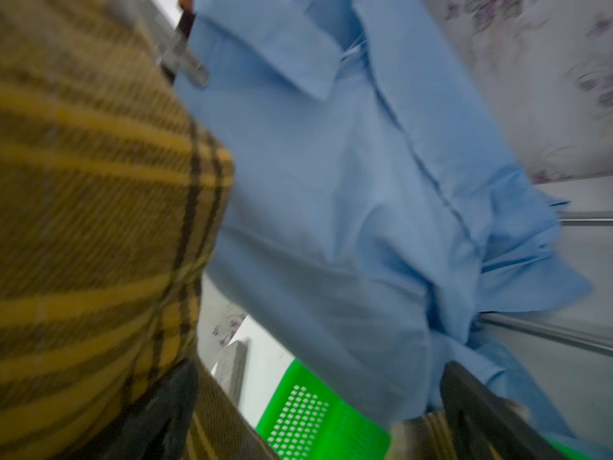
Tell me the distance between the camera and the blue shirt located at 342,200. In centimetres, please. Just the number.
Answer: 20.4
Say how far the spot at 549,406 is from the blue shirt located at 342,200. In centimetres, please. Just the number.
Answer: 29.2
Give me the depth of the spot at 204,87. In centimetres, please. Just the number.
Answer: 18.0
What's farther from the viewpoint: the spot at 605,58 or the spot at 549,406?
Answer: spot at 605,58
